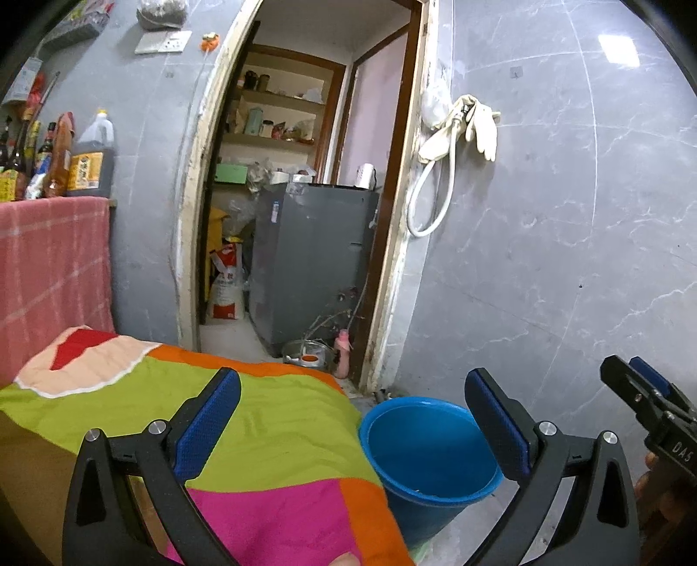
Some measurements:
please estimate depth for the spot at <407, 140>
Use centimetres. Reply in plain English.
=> Roughly 86.2 centimetres.
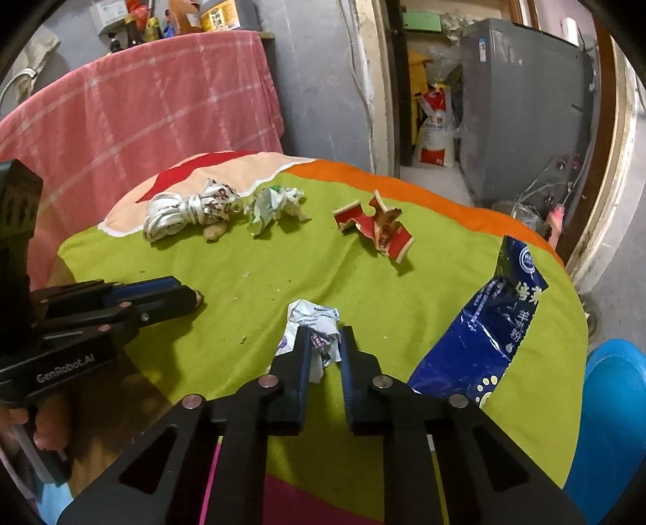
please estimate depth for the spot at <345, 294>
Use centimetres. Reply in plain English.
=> Roughly 15.0 centimetres.
